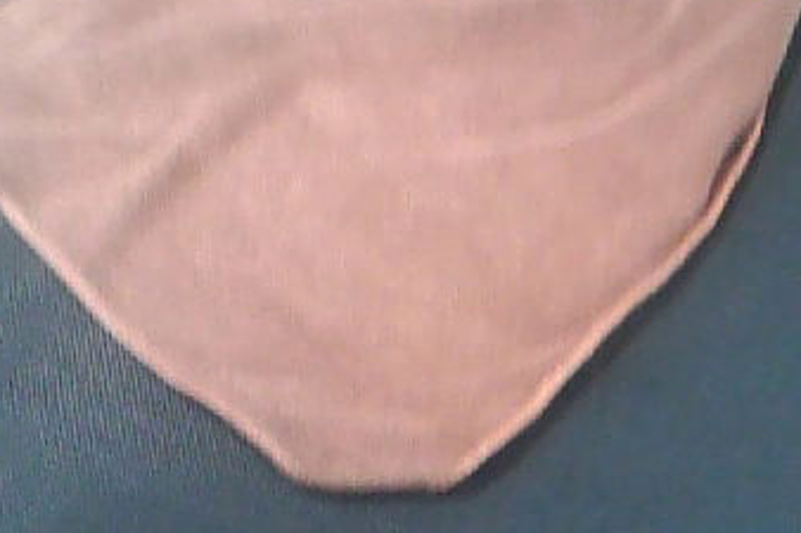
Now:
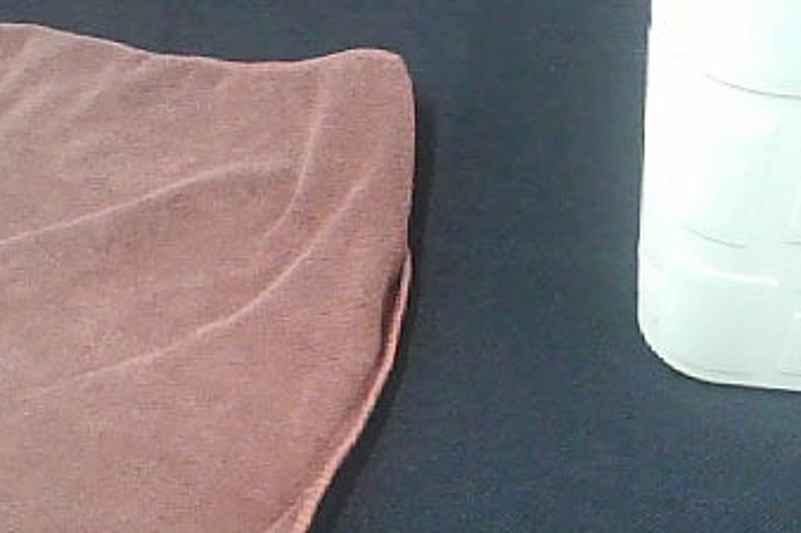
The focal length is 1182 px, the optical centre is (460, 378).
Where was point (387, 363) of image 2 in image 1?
[710, 219]
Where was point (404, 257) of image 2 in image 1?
[756, 118]
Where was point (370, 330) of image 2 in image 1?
[701, 182]
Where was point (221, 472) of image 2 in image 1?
[520, 278]
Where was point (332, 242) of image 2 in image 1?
[689, 84]
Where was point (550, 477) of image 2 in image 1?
out of view
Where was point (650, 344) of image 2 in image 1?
out of view
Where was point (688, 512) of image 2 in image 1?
out of view
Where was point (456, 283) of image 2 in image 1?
out of view
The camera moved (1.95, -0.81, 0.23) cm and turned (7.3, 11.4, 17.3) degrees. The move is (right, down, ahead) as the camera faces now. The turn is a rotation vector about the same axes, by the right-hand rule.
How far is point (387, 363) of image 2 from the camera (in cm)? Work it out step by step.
Match in image 1: (710, 219)
Lens distortion: small
With the camera's turn undone = (710, 219) rotated by (-7.3, -11.4, -17.3) degrees = (439, 340)
Shift in x = 439 - 387 = 52 px
Pixels from centre = 439 - 460 = -21 px
Depth = (focal length × move right - pixels from centre × move ahead) / shift = (1182 × 1.95 - (-21) × 0.23) / 52 = (2304.9 - (-4.83)) / 52 = 2309.73 / 52 = 44.4 cm
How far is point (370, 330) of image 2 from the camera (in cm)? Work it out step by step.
Match in image 1: (701, 182)
Lens distortion: small
With the camera's turn undone = (701, 182) rotated by (-7.3, -11.4, -17.3) degrees = (420, 309)
Shift in x = 420 - 370 = 50 px
Pixels from centre = 420 - 460 = -40 px
Depth = (focal length × move right - pixels from centre × move ahead) / shift = (1182 × 1.95 - (-40) × 0.23) / 50 = (2304.9 - (-9.2)) / 50 = 2314.1 / 50 = 46.3 cm
